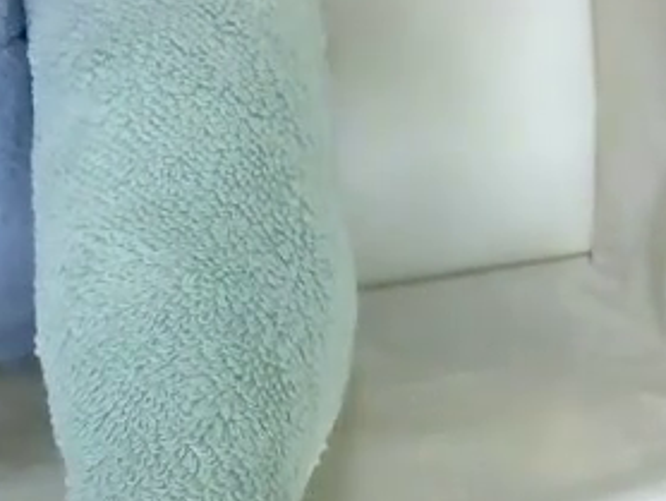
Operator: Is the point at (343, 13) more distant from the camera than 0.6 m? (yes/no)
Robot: no
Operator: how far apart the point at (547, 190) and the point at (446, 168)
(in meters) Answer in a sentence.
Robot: The distance of the point at (547, 190) from the point at (446, 168) is about 0.041 m.
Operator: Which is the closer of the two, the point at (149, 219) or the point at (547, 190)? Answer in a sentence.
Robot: From the camera's viewpoint, the closer of the point at (149, 219) and the point at (547, 190) is the point at (149, 219).
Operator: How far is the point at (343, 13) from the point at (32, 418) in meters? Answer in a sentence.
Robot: The distance separating the point at (343, 13) and the point at (32, 418) is roughly 0.166 m.
